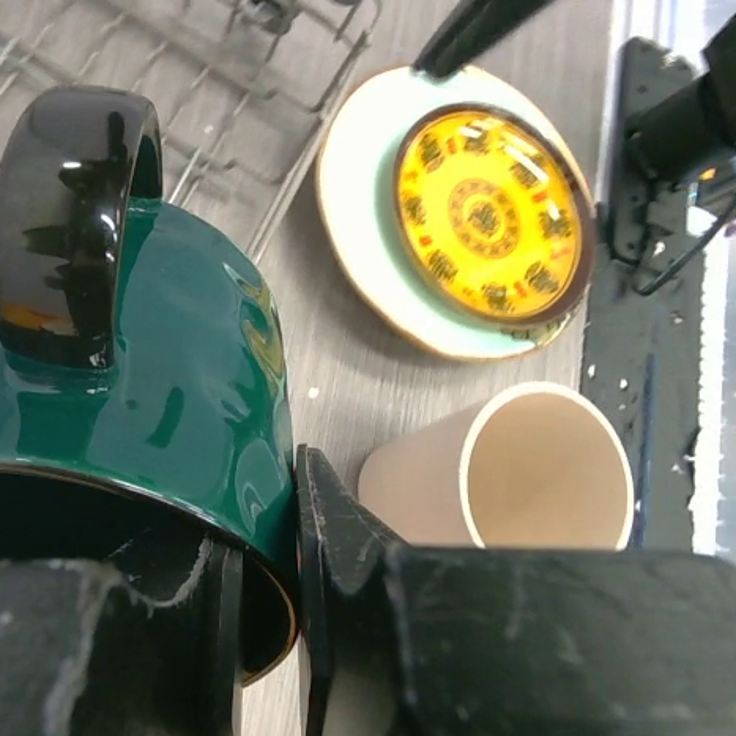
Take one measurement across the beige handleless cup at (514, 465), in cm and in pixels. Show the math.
Physical span ≈ 13.6 cm
Opposite edges: (365, 463), (628, 467)
Span in the image = √((628 - 365)² + (467 - 463)²) = 263 px
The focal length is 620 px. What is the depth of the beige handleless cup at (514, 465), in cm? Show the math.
Depth = focal length · physical span / span in the image = 620 · 13.6 / 263 = 32.1 cm
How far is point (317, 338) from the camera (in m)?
0.375
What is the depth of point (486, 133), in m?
0.403
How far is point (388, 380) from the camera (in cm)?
38.4
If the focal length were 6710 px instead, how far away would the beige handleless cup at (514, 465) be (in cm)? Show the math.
Depth = focal length · physical span / span in the image = 6710 · 13.6 / 263 = 347.0 cm
